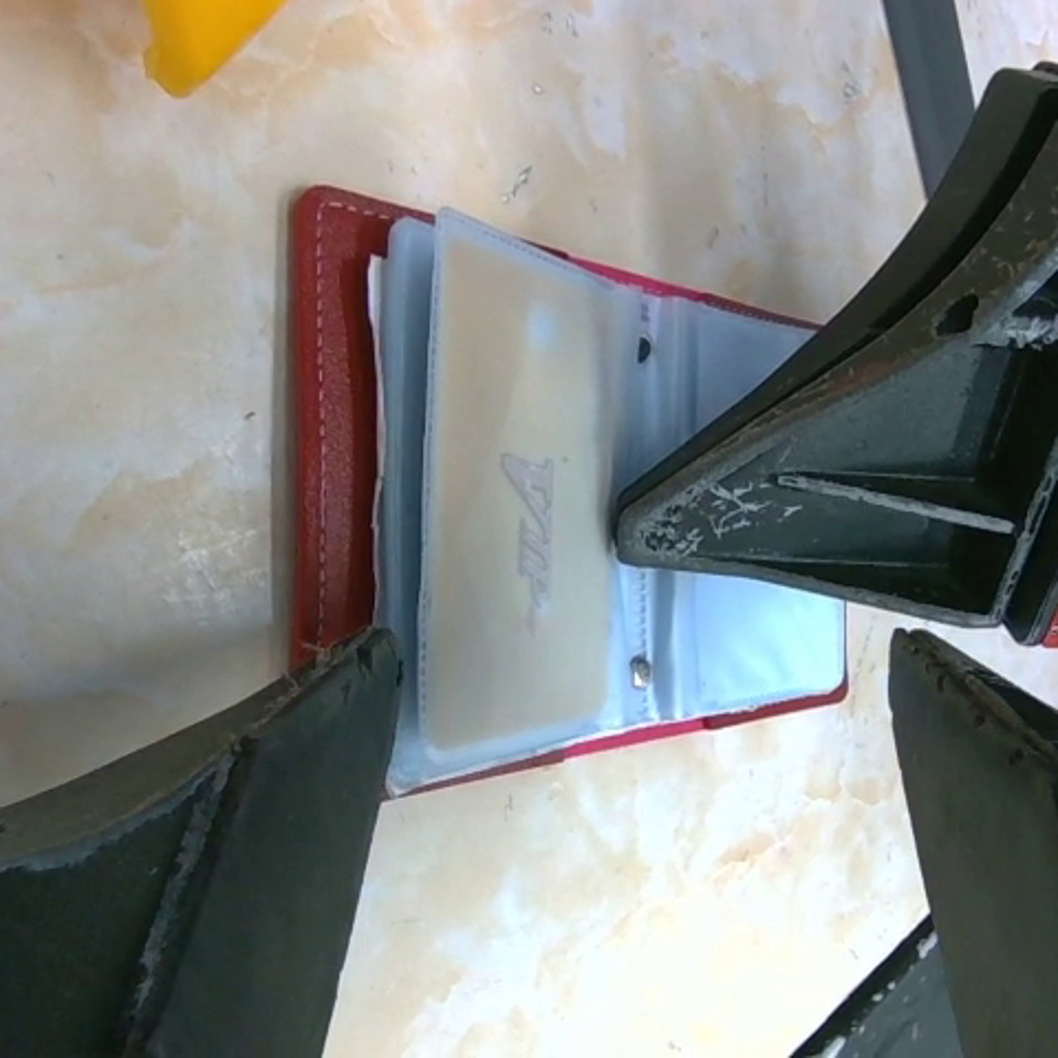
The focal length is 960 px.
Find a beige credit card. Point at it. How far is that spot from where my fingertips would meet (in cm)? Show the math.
Where the fingertips would meet: at (642, 653), depth ≈ 14.9 cm
Beige credit card: at (532, 320), depth ≈ 17.9 cm
Ahead = object depth - fingertip depth = 17.9 - 14.9 = 3.0 cm
Right of the fingertips ≈ -2.1 cm
Down from the fingertips ≈ -5.8 cm
Distance = √(ahead² + right² + down²) = √(3.0² + (-2.1)² + (-5.8)²) = 6.9 cm
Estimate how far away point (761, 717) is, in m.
0.25
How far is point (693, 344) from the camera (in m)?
0.22
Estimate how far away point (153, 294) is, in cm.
14.1
